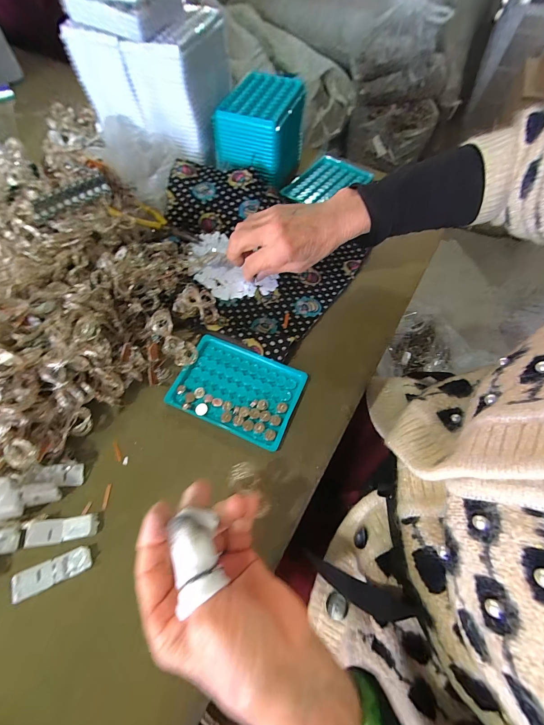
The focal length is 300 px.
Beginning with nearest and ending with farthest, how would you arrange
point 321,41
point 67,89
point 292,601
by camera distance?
1. point 292,601
2. point 67,89
3. point 321,41

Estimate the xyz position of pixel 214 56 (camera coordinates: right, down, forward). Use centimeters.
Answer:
(-8.7, -43.8, 44.3)

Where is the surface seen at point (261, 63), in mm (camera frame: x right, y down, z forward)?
(-58, -1295, 1354)

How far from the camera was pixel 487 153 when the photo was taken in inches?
12.42

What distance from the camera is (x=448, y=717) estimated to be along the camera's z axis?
0.24m

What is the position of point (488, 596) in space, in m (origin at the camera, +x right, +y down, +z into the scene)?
(0.116, 0.127, 0.162)

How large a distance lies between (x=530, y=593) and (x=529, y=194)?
330 mm

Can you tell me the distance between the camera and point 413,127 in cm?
130.5

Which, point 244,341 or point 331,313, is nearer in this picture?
point 244,341

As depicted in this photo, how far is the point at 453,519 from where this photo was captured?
0.20 m

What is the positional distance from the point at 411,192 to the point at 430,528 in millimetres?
334

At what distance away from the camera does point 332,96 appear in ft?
4.41

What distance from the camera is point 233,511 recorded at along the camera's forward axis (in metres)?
0.19

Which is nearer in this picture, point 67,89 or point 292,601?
point 292,601

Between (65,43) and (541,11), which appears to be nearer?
(65,43)

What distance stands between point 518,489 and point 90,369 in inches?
13.25

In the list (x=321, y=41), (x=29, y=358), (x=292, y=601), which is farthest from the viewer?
(x=321, y=41)

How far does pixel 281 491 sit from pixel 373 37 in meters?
1.65

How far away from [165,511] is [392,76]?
1688 mm

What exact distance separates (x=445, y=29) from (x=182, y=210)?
5.381ft

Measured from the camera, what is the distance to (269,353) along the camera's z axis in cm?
34.1

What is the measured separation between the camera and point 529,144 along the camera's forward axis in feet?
0.98

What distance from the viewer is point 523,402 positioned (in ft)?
0.62
